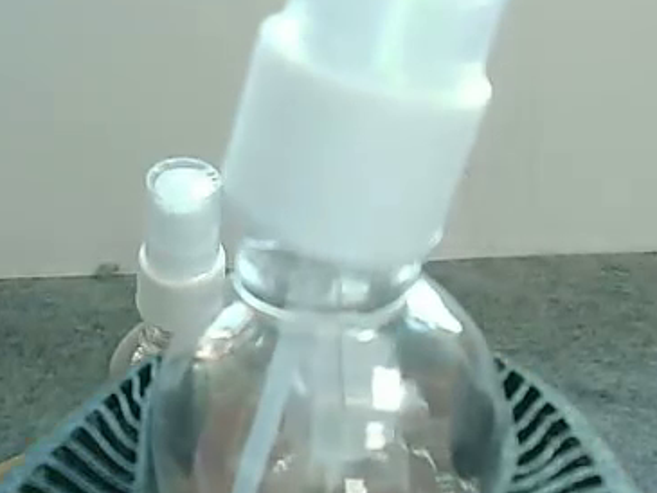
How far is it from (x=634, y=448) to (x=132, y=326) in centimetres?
22.4

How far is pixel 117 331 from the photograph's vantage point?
1.239 ft

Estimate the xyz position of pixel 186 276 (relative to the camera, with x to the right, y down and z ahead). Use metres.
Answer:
(-0.034, 0.007, 0.192)

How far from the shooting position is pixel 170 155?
15.82 inches

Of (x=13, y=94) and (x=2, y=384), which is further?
(x=13, y=94)

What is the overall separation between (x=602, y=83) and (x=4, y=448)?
33.2 centimetres

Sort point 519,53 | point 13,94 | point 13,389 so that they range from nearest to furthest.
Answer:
1. point 13,389
2. point 13,94
3. point 519,53

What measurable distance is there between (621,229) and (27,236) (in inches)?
12.90

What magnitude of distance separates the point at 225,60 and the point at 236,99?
0.020 m

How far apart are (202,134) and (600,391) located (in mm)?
220

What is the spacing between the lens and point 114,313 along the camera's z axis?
390 mm

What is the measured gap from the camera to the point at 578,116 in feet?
1.419

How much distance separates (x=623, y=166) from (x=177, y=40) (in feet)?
0.827

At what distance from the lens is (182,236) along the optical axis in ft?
0.610

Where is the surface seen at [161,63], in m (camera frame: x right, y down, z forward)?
(-0.079, -0.087, 0.380)

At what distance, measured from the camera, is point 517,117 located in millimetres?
426

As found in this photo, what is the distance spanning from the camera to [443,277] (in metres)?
0.444

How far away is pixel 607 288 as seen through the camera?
17.48 inches

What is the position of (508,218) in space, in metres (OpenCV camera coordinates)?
(0.100, -0.016, 0.455)

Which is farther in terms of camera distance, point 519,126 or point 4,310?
point 519,126

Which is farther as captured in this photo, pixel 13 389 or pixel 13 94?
pixel 13 94

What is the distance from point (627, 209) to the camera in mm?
468

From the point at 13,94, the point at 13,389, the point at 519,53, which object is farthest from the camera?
the point at 519,53
